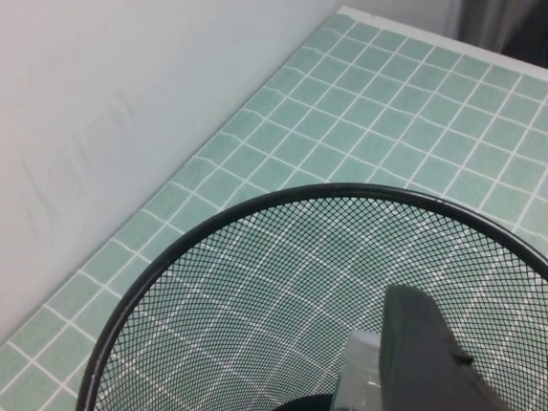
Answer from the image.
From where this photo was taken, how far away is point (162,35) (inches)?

Looks like 21.6in.

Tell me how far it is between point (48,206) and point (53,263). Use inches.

Best guess: 2.8in.

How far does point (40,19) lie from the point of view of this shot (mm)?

Close to 424mm.

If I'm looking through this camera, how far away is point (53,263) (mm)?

About 573mm from the camera.

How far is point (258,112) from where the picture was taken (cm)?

The depth is 74.3cm.

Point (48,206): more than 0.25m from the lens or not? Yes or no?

Yes.

